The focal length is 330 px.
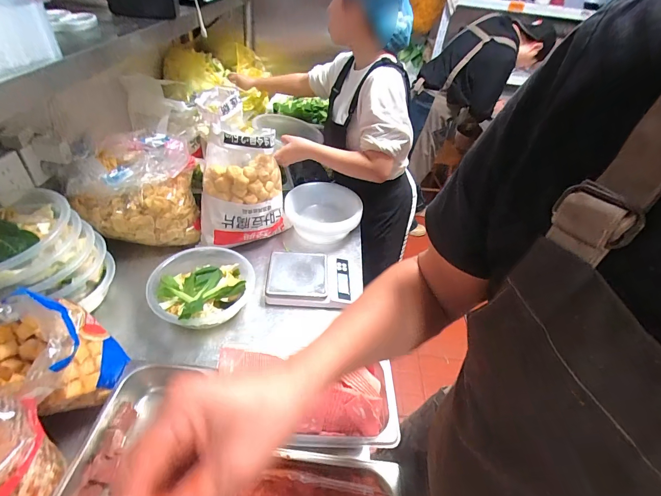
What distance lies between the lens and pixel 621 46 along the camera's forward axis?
181mm

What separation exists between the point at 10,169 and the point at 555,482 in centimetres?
95.9

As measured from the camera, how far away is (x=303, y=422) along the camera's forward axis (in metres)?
0.233

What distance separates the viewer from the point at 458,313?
414 millimetres

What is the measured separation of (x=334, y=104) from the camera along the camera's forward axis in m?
1.097

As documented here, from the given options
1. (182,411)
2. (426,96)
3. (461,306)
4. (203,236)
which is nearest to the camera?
(182,411)

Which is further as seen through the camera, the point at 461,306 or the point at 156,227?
the point at 156,227

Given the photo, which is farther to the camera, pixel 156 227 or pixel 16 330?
pixel 156 227

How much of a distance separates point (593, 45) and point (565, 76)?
18 millimetres

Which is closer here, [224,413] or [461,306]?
[224,413]

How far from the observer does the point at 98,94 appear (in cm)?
90.7

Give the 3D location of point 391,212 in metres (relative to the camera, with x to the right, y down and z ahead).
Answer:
(0.201, -0.119, 1.101)

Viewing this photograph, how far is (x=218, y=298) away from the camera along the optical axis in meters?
0.718

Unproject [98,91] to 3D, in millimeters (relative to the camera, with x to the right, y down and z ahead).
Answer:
(-628, -423, 901)

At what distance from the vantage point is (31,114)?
0.743 metres

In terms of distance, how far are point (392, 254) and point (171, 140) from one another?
31.89 inches

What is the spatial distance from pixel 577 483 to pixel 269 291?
0.659 metres

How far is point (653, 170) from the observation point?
0.538 ft

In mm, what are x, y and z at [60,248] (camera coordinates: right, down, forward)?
(-500, 1, 617)

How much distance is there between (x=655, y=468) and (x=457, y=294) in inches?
9.70

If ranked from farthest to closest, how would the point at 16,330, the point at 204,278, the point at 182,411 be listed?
the point at 204,278, the point at 16,330, the point at 182,411

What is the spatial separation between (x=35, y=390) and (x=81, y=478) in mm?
150

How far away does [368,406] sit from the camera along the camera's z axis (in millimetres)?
570
